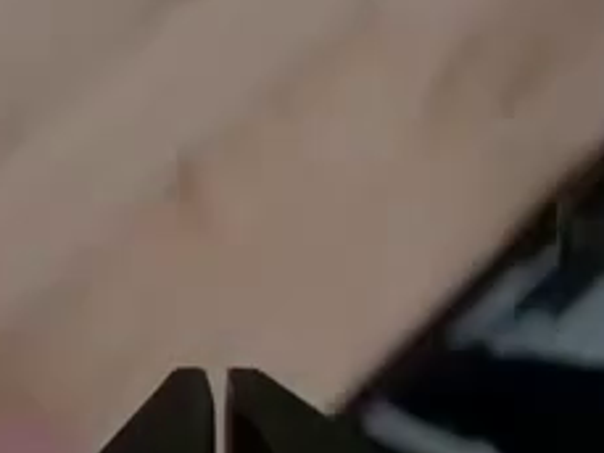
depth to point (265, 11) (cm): 32
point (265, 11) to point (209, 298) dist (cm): 11
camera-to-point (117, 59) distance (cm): 29
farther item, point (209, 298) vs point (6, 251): point (209, 298)
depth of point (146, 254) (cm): 32
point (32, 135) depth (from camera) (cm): 28
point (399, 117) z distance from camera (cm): 38
